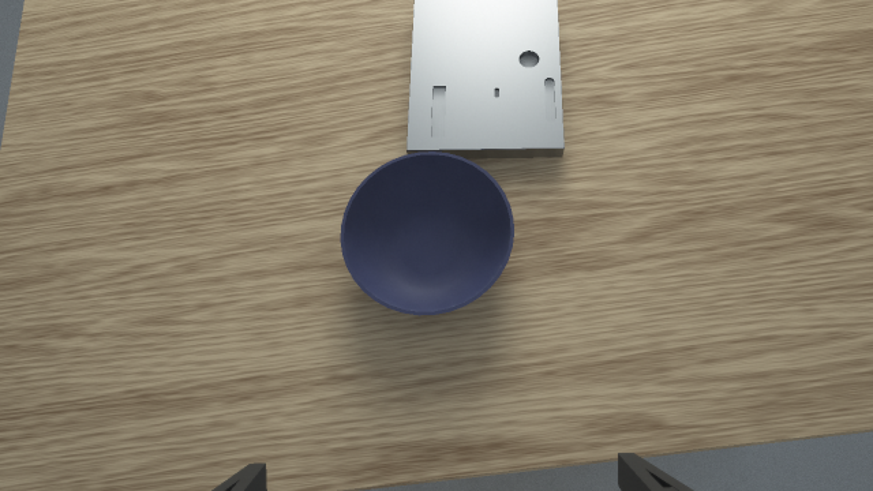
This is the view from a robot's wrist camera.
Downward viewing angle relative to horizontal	70 degrees
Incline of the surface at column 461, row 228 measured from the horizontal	2 degrees
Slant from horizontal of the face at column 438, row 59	0 degrees
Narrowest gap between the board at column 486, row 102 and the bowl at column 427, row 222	2.1 centimeters
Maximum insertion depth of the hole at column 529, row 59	0.7 centimeters
